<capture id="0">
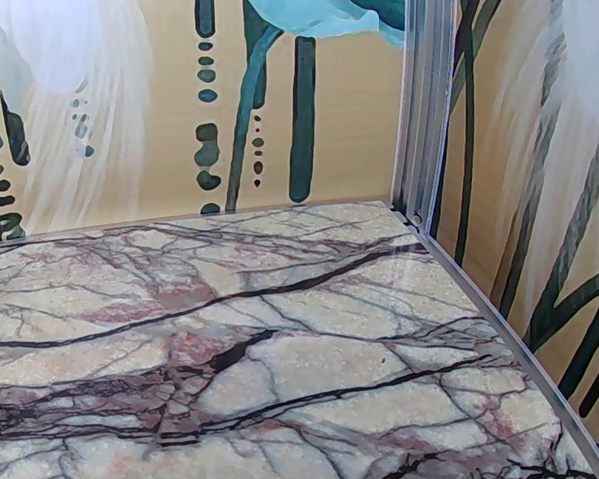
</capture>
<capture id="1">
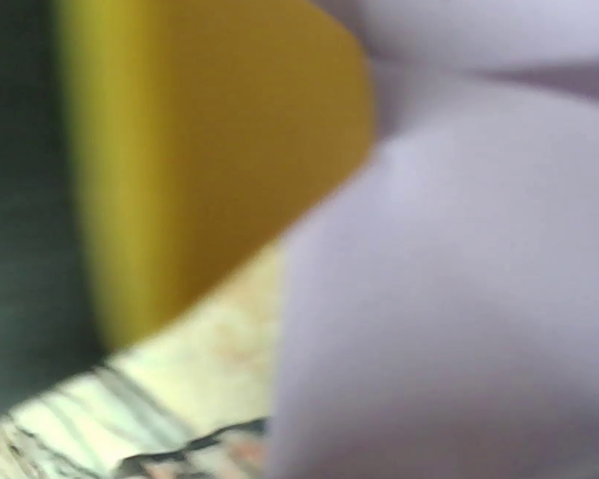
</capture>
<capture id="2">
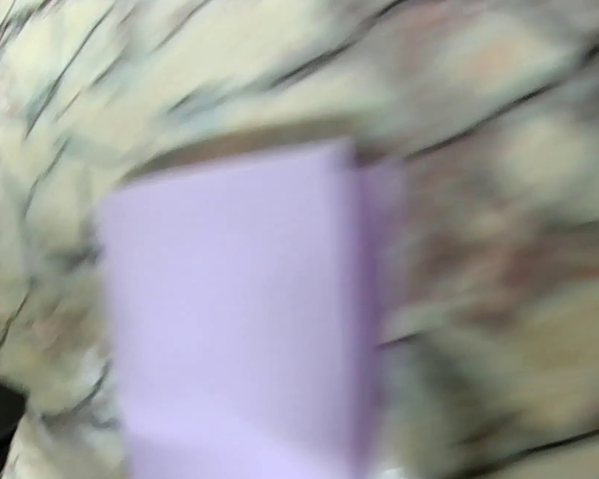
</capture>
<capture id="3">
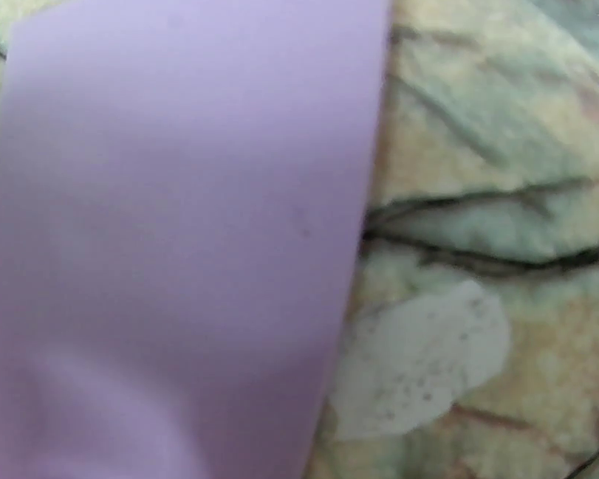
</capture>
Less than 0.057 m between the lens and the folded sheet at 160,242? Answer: nope
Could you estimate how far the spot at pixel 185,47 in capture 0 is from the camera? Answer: 0.390 m
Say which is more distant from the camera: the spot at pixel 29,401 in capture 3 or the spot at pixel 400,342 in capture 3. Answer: the spot at pixel 29,401 in capture 3
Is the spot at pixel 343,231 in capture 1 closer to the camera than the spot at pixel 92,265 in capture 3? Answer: yep
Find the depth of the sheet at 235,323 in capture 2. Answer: 0.134 m
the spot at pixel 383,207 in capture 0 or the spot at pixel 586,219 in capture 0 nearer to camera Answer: the spot at pixel 586,219 in capture 0
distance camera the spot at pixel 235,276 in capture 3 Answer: 0.082 m
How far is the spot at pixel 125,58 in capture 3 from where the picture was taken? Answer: 0.093 m
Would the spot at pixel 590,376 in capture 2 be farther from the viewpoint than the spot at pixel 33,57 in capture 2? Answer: nope
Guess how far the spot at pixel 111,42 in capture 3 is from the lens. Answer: 0.095 m
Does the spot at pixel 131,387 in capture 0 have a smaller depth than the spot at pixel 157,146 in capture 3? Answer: nope
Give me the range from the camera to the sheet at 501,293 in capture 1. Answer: 0.059 m
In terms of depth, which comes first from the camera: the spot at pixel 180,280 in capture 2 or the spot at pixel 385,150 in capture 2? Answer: the spot at pixel 385,150 in capture 2
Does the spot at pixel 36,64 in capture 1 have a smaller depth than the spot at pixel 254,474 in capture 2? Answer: yep
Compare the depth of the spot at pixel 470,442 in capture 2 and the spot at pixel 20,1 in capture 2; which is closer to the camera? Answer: the spot at pixel 470,442 in capture 2
